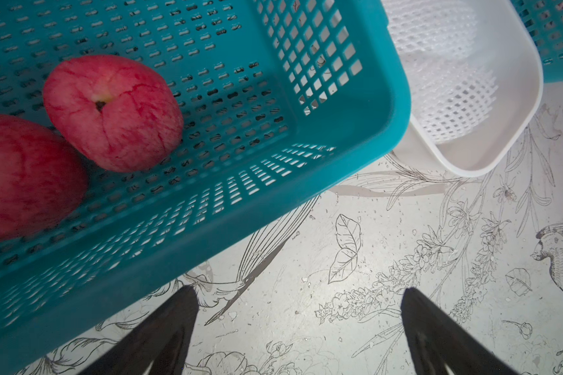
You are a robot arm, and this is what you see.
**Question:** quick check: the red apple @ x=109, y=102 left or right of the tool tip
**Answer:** Left.

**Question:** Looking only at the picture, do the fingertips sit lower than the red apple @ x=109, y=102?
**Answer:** Yes.

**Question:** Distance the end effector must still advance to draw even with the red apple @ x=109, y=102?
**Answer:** Roughly 6.6 cm.

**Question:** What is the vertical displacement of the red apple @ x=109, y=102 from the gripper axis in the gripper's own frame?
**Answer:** 6.7 cm up.

